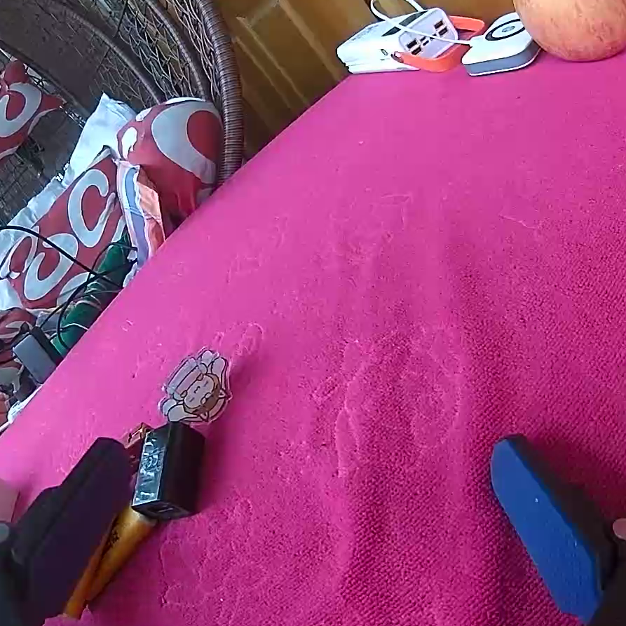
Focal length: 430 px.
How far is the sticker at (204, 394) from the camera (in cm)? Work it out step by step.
Actual size ≈ 3.2 cm
Opposite edges: (171, 373), (225, 408)
Size in the image = √((225 - 171)² + (408 - 373)²) = 64 px
Depth = focal length × actual size / size in the image = 430 × 3.2 / 64 = 21.5 cm
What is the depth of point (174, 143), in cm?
45.2
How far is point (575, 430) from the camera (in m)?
0.10
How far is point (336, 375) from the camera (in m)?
0.18
